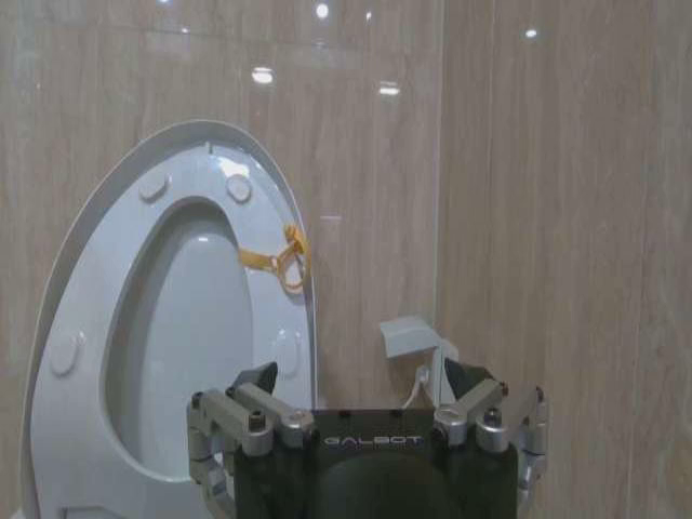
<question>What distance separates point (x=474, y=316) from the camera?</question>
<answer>62.9 centimetres from the camera.</answer>
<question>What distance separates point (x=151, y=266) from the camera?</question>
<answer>53.7 centimetres from the camera.</answer>
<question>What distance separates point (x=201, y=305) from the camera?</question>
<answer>55.4 centimetres from the camera.</answer>
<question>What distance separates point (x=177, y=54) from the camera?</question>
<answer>79.8 centimetres from the camera.</answer>
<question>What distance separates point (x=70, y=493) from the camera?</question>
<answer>45.9 centimetres from the camera.</answer>
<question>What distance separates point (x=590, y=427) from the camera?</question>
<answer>34.8 centimetres from the camera.</answer>
